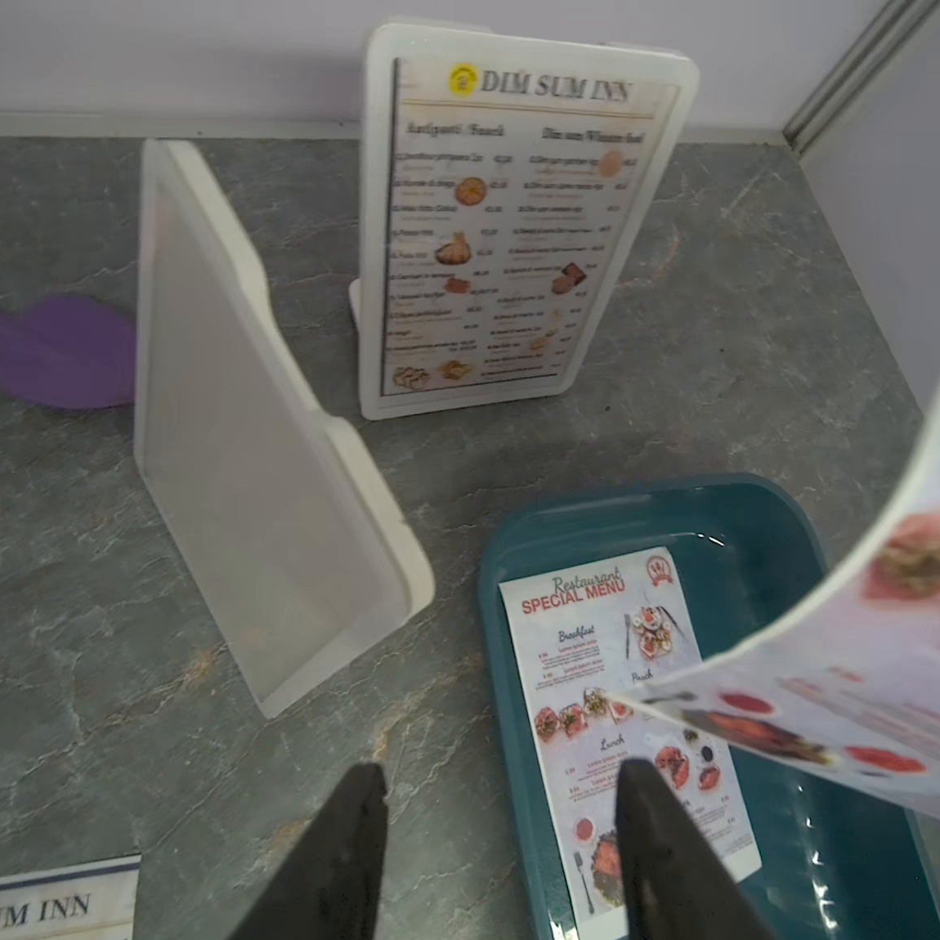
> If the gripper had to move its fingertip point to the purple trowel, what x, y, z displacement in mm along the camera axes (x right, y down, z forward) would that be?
[-264, -128, 247]
